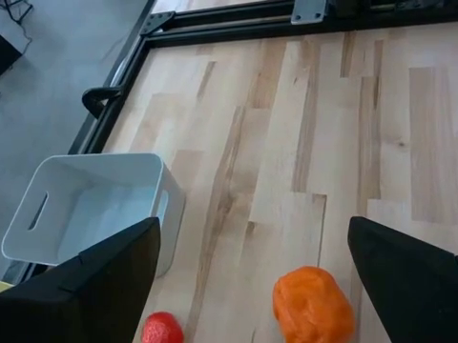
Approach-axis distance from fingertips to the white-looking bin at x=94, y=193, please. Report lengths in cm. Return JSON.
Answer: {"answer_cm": 32.9}
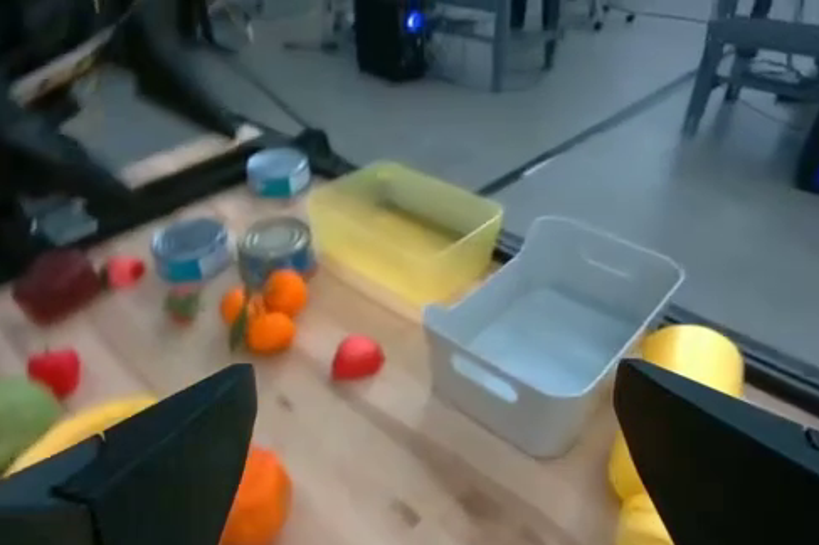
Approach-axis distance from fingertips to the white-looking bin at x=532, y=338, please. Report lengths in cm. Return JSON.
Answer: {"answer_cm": 36.1}
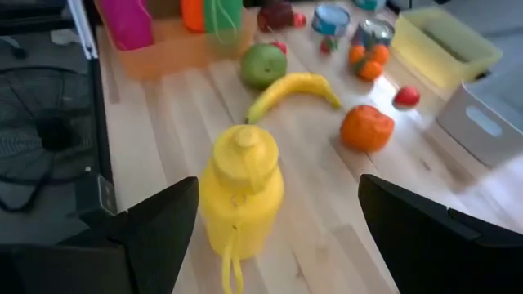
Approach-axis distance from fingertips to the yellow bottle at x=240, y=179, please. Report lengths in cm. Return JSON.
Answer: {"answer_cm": 6.5}
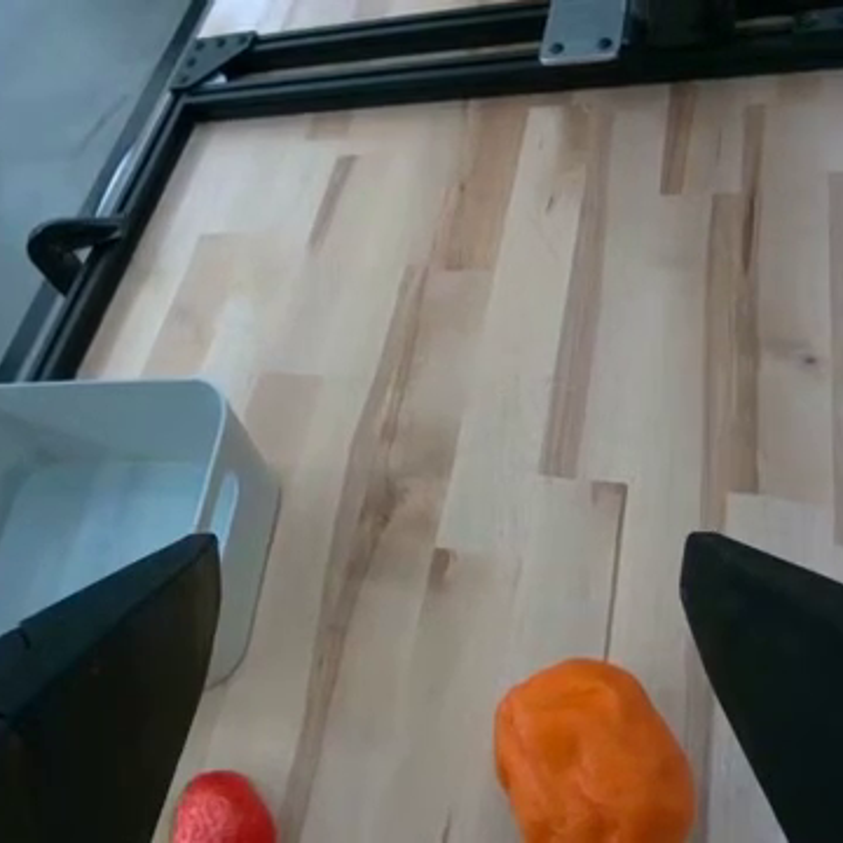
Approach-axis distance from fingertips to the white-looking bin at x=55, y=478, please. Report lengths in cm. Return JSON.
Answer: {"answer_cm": 32.9}
